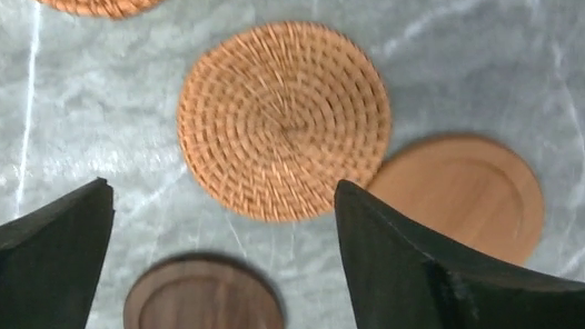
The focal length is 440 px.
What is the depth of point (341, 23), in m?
0.194
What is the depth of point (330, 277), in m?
0.235
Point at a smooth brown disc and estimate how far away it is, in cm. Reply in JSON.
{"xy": [464, 186], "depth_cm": 20.8}
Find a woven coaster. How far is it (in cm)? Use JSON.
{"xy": [283, 113], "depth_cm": 20.2}
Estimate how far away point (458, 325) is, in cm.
6.5
